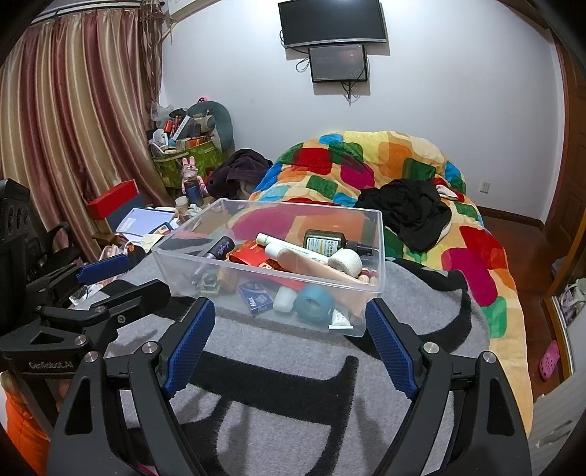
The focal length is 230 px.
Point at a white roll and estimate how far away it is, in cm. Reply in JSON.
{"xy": [346, 262], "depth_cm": 25.7}
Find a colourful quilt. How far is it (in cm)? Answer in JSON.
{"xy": [385, 154], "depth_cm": 76.6}
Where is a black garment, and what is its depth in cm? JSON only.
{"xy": [410, 212], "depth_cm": 58.8}
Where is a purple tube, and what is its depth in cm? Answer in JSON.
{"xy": [220, 249], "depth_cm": 32.2}
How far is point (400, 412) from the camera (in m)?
0.134
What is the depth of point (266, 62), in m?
1.333
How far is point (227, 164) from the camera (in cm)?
107.3
